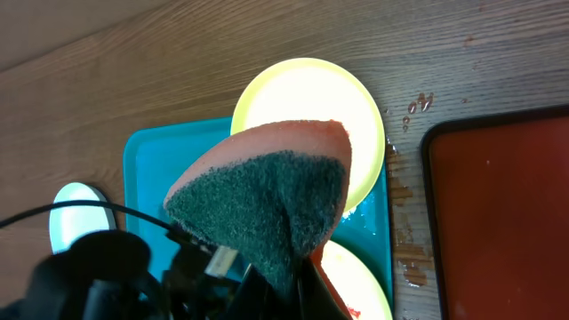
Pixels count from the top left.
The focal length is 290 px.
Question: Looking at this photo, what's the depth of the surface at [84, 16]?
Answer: 54.6 cm

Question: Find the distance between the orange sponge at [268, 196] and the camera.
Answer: 7.5 cm

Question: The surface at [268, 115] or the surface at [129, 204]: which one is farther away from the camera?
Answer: the surface at [129, 204]

